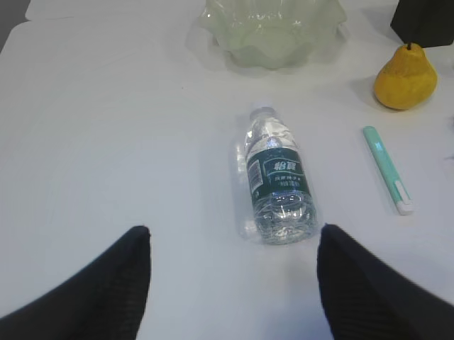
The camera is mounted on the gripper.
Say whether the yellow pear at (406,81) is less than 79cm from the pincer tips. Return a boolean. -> true
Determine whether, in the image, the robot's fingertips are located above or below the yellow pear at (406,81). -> below
